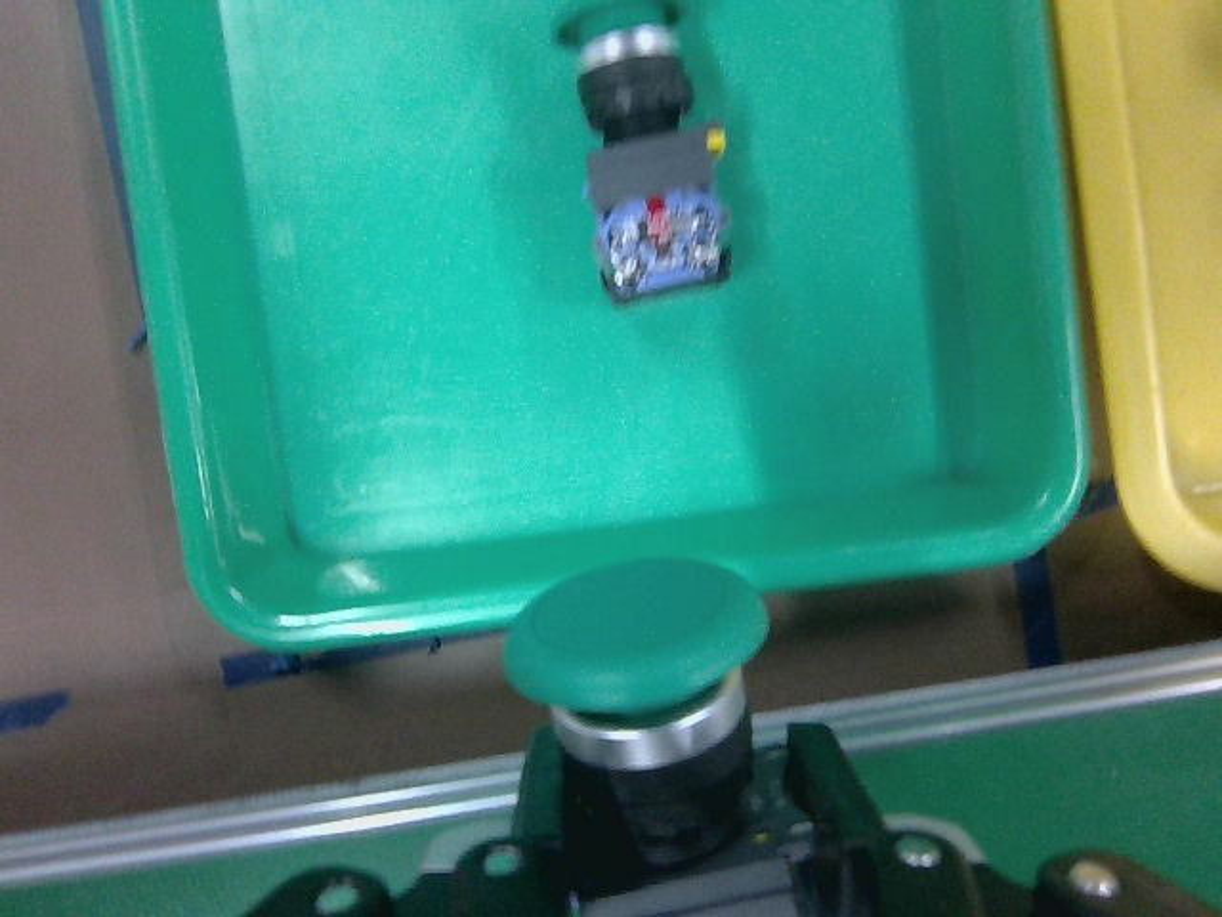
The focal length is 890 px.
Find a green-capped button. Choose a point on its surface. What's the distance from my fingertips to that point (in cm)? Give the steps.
Where the fingertips would meet: pixel (680, 778), depth: about 16.0 cm
Green-capped button: pixel (631, 639), depth: about 13.1 cm
Forward = object depth - fingertip depth = 13.1 - 16.0 = -2.9 cm
Right of the fingertips: about -0.9 cm
Down from the fingertips: about -3.1 cm
Straight-line distance = sqrt(forward^2 + right^2 + down^2) = sqrt((-2.9)^2 + (-0.9)^2 + (-3.1)^2) = 4.3 cm
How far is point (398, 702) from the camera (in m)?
0.28
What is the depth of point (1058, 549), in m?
0.27
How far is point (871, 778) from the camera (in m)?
0.20
